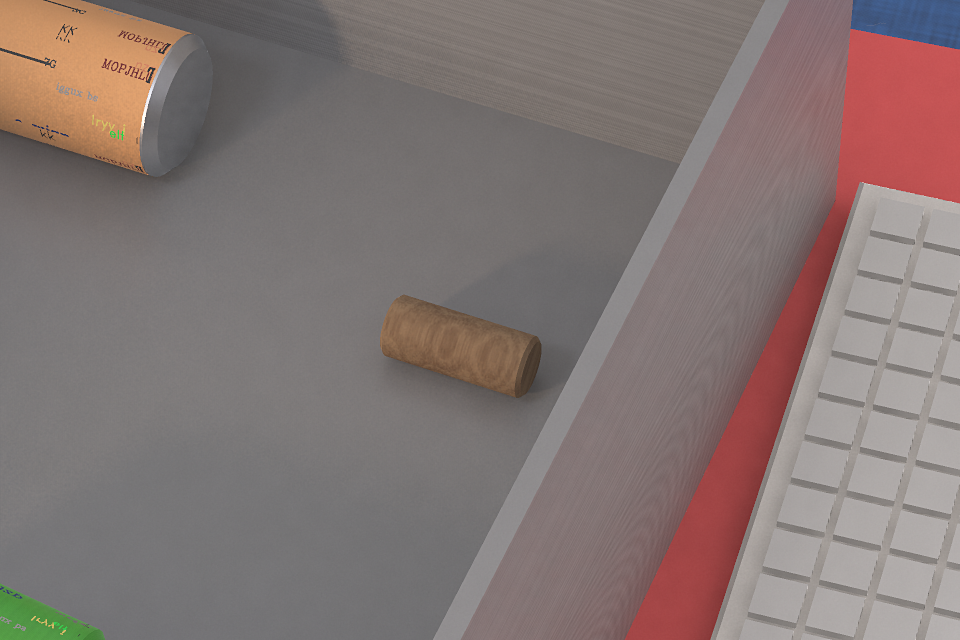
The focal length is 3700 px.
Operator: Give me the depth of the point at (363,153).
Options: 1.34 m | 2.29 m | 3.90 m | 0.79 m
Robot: 1.34 m
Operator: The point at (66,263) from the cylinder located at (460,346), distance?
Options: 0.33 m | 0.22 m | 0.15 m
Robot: 0.15 m
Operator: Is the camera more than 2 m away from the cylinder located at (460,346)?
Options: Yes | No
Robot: No
